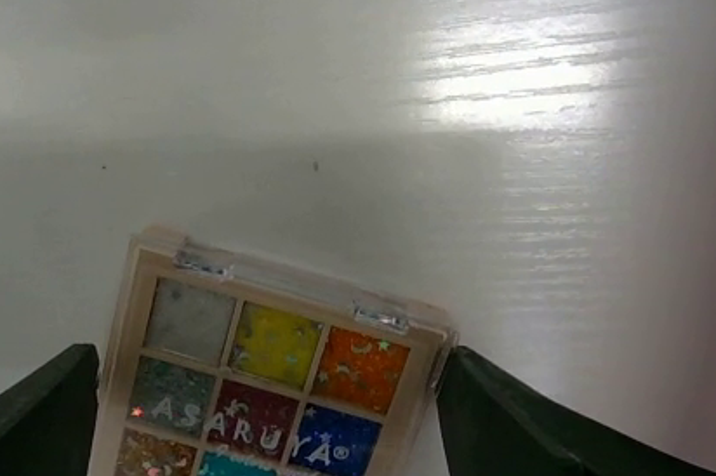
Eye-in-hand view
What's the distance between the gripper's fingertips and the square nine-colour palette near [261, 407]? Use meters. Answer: 0.011 meters.
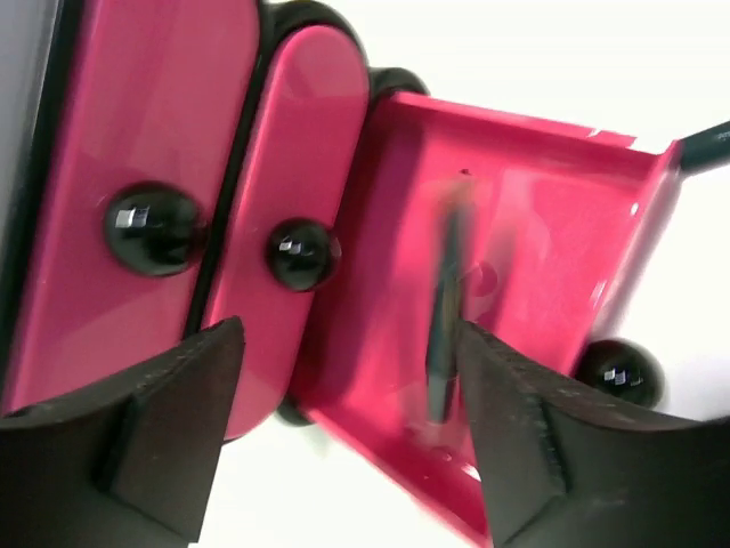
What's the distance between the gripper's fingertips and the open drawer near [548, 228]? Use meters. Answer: 0.109 meters.
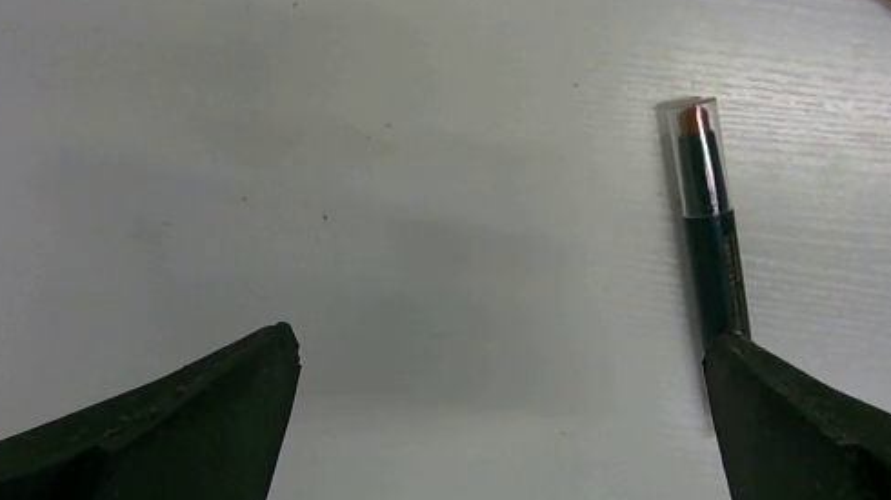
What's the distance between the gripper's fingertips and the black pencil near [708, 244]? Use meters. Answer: 0.106 meters.
